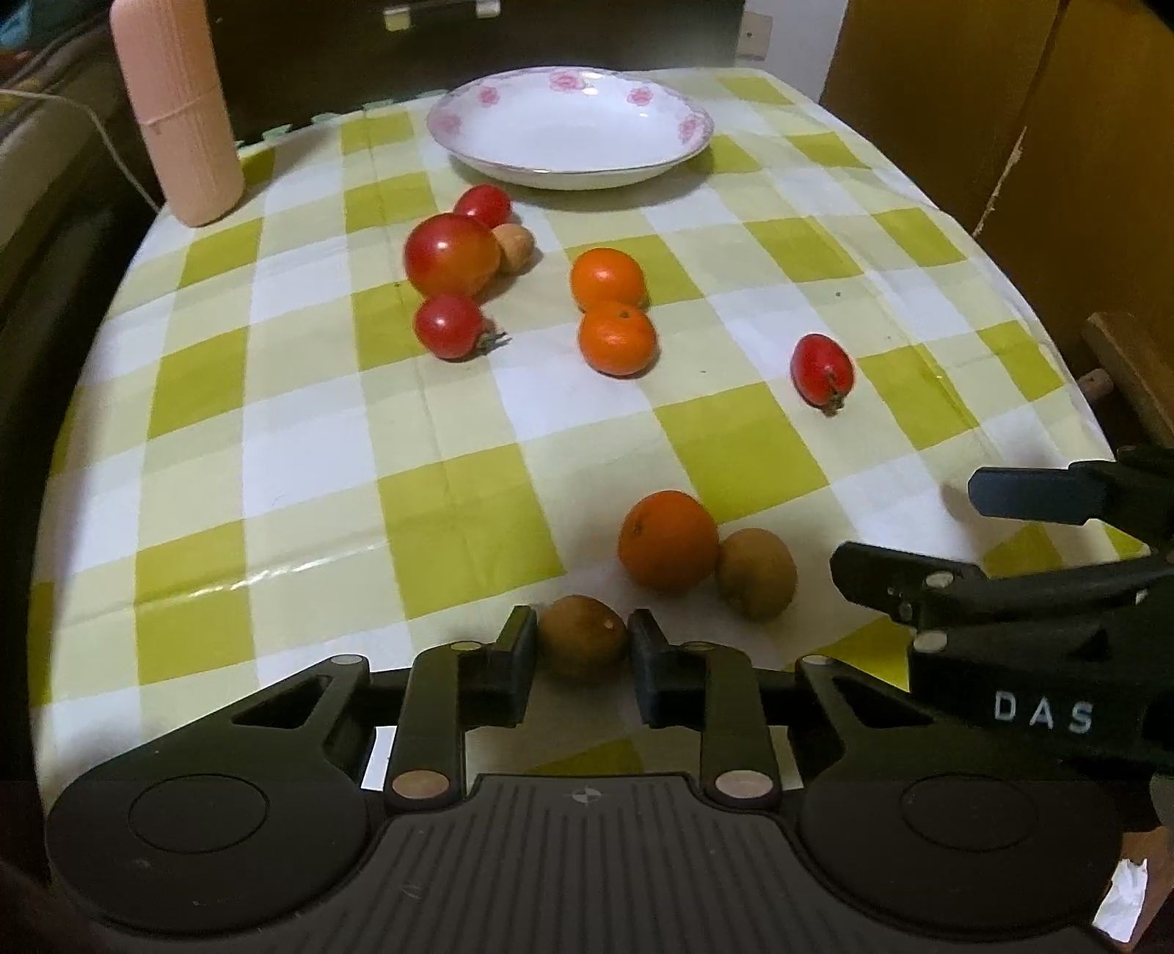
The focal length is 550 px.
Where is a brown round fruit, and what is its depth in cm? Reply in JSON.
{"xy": [756, 568], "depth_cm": 16.5}
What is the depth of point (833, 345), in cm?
21.7
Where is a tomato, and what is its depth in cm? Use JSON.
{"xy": [450, 253], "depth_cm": 21.3}
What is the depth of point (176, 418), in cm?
19.9
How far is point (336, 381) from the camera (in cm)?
21.5
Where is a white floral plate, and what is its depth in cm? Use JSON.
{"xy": [544, 127], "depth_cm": 32.2}
